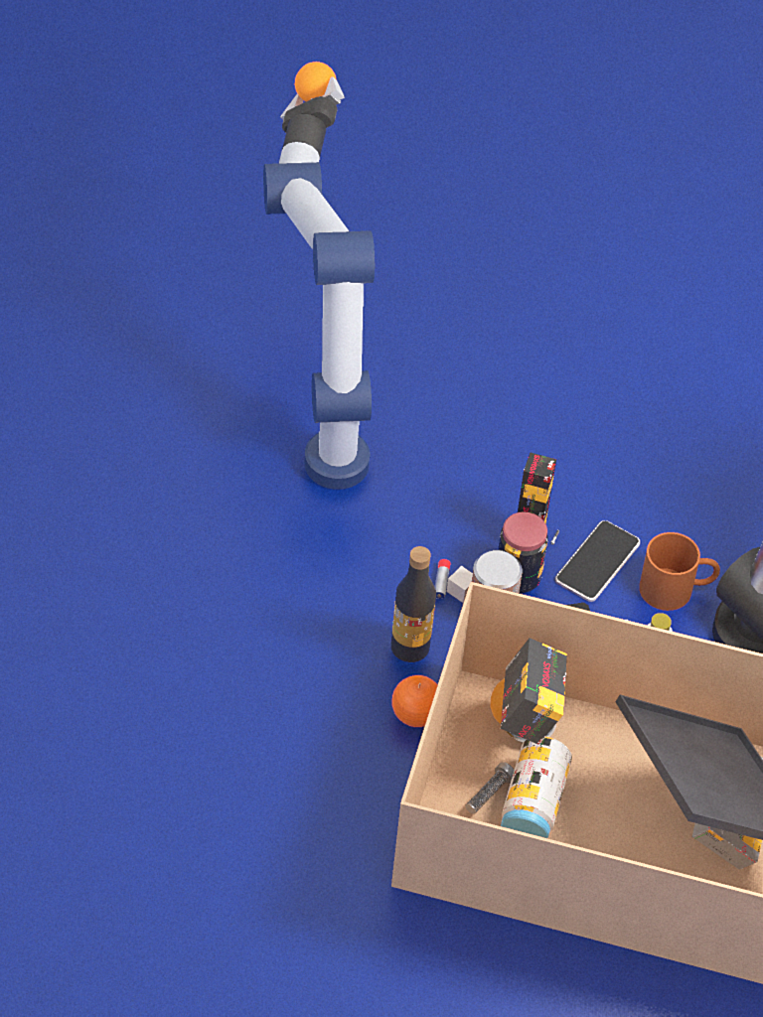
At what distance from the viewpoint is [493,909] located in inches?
156.90

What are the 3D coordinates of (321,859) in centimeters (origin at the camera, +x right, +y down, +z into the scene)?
(-8.7, 50.7, 403.3)

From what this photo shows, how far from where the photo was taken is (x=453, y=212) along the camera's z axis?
486.2 cm

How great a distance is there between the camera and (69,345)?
4621 millimetres

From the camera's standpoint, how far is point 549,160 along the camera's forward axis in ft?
16.258

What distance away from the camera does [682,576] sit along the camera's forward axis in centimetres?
428.2

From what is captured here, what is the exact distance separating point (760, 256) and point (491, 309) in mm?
493

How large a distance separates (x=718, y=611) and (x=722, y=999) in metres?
0.656

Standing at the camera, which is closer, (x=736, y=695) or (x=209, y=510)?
(x=736, y=695)

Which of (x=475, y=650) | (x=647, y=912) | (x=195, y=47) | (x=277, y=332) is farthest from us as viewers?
(x=195, y=47)

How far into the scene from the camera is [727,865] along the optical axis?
4061 mm

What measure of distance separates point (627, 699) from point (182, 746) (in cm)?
66.6

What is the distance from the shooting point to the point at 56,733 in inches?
163.09

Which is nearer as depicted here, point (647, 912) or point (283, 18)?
point (647, 912)

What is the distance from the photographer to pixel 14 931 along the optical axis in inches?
154.81

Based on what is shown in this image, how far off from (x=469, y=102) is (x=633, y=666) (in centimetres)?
134.1

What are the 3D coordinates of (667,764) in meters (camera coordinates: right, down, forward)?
(0.398, 0.357, 3.900)

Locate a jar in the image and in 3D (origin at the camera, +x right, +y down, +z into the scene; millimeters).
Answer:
(526, 546), at (220, 58, 4259)
